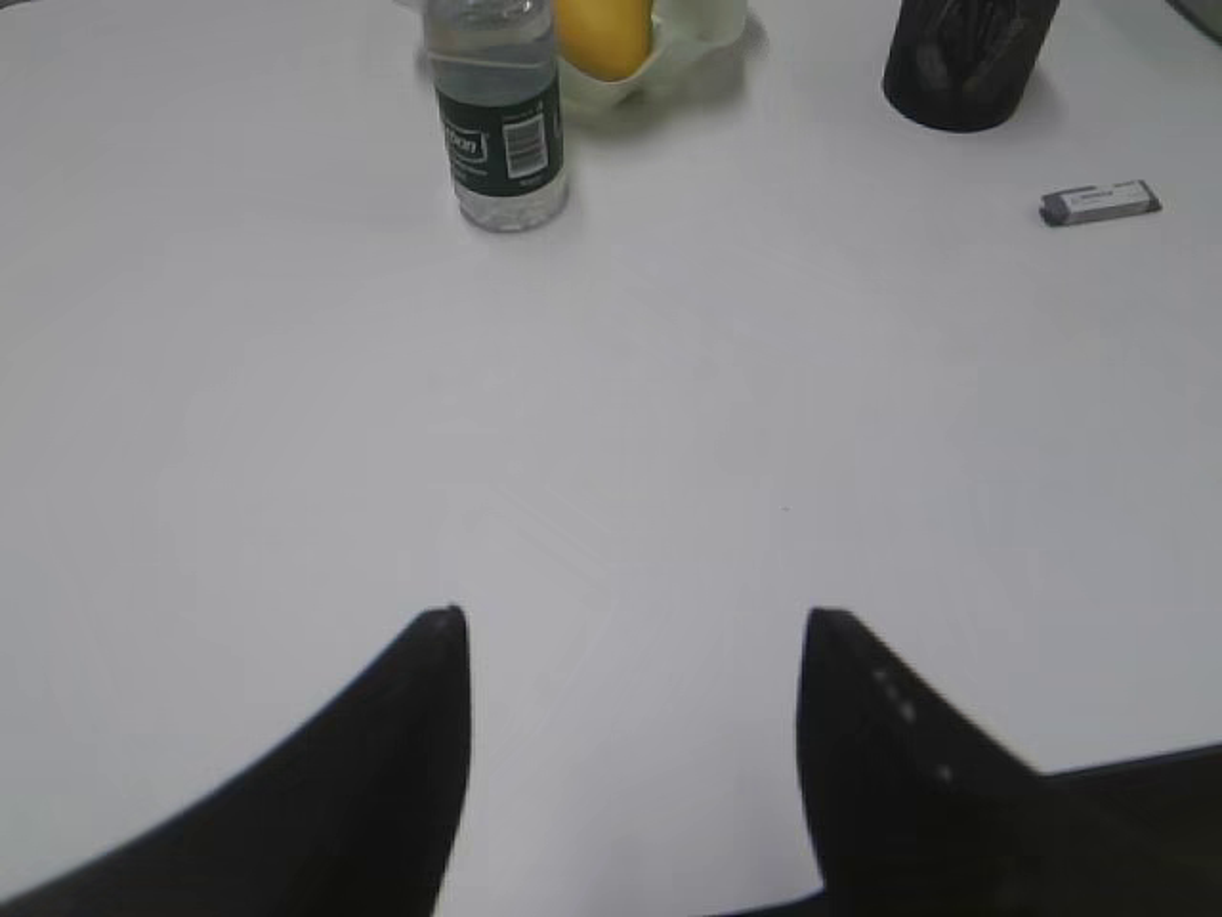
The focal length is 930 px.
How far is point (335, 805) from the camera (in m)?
0.075
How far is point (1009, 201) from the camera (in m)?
0.492
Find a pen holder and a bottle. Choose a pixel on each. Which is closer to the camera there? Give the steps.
Pen holder: at (961, 62), depth ≈ 49.6 cm
Bottle: at (489, 46), depth ≈ 39.1 cm
Compare the depths: 39.1 < 49.6
Closer: bottle
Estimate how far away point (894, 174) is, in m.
0.503
